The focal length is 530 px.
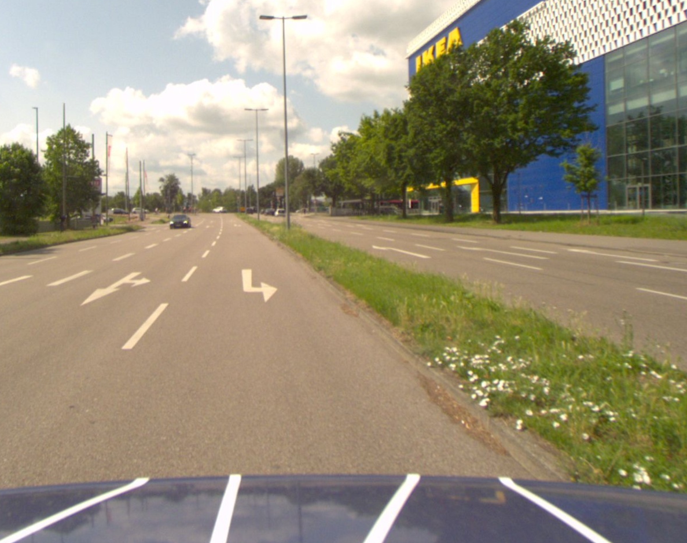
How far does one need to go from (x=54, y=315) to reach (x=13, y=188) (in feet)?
102

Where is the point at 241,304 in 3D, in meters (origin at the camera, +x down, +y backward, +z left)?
(0.59, -9.41, 1.92)

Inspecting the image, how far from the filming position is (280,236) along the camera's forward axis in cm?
2528

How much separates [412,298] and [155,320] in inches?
159

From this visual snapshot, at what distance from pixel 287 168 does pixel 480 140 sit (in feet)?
65.2

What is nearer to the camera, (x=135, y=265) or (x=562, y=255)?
(x=135, y=265)

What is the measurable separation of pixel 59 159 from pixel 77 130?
4.02m

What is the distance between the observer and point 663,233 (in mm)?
27616

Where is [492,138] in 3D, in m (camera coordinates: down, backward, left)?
(-9.41, -38.81, -9.83)

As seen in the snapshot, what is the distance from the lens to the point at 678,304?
10054 millimetres

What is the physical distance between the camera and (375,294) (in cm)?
861

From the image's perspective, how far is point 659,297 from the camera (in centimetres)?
1085

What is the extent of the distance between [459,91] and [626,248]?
1951 centimetres

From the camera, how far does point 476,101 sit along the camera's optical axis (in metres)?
37.8

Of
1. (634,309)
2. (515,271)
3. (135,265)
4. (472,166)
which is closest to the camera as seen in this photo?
(634,309)

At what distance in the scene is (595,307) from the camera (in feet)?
30.8

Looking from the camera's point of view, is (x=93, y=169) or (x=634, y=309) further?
(x=93, y=169)

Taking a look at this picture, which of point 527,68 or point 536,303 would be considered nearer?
point 536,303

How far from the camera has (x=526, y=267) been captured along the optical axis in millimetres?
15294

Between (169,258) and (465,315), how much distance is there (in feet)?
45.2

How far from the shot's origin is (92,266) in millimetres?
15741

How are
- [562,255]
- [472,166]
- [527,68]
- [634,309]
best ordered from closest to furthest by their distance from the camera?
[634,309]
[562,255]
[527,68]
[472,166]

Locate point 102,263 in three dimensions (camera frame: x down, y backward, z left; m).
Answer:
(-0.20, -16.45, 8.11)
